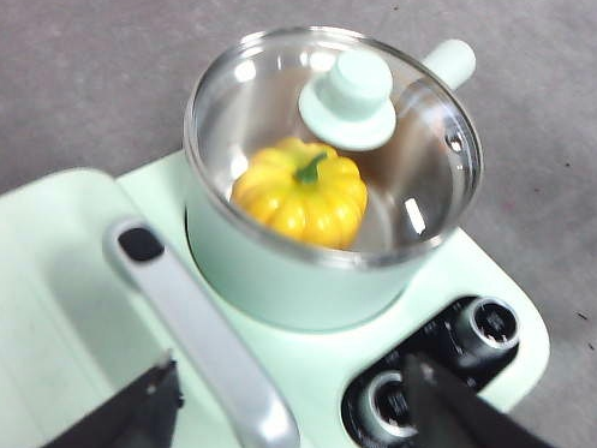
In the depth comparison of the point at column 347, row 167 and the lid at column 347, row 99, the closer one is the lid at column 347, row 99.
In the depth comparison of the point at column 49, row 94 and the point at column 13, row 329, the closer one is the point at column 13, row 329.
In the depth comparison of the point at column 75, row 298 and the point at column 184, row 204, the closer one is the point at column 75, row 298.
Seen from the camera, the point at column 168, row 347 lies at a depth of 10 in.
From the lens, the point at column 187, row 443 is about 9 in away.
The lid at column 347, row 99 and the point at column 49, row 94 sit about 12 in from each other.
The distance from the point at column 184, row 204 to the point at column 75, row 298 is 4 in.
